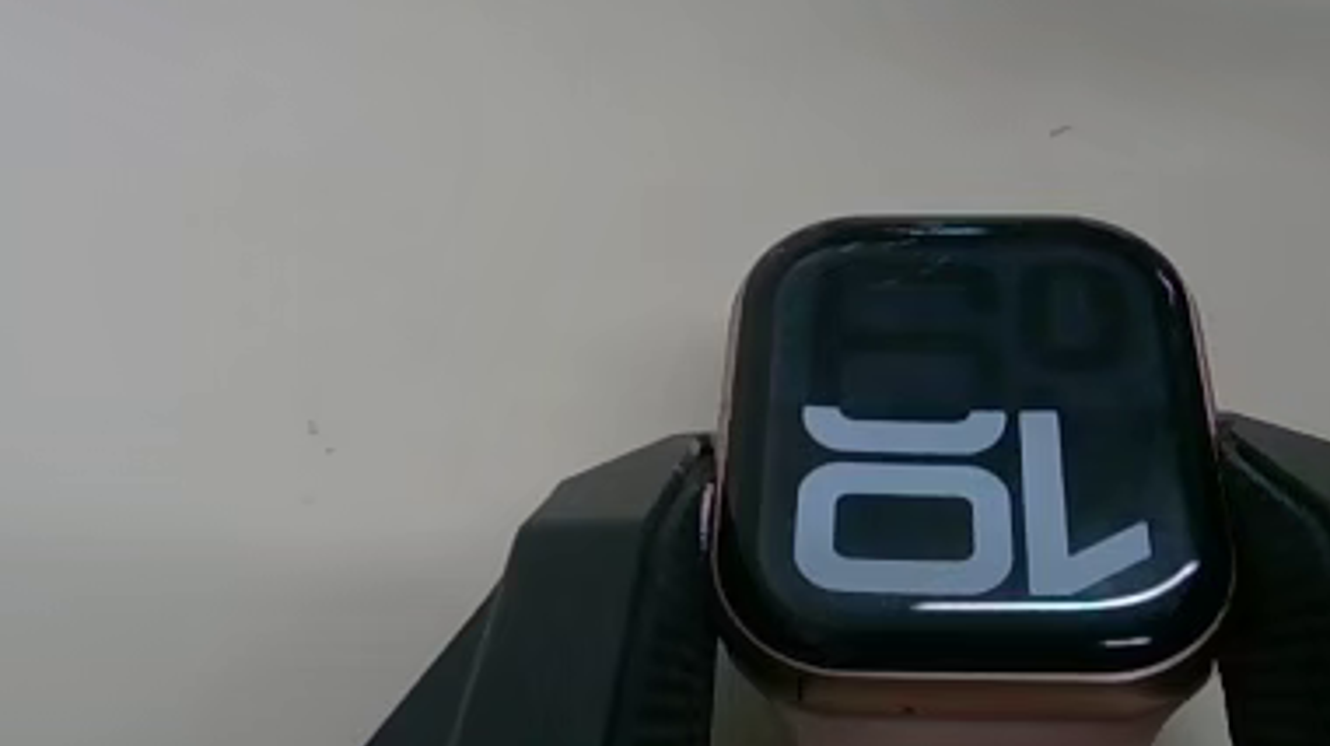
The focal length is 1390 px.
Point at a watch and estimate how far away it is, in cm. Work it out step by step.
Position in the image: (974, 565)
Opposite edges: (771, 696), (1188, 696)
Size in pixels = 1188 - 771 = 417 px
Physical size: about 2.6 cm
Distance from the camera = focal length * physical size / size in pixels = 1390 * 2.6 / 417 = 8.7 cm
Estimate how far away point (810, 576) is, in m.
0.086
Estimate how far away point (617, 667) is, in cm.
6.8
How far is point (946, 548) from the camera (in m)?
0.087
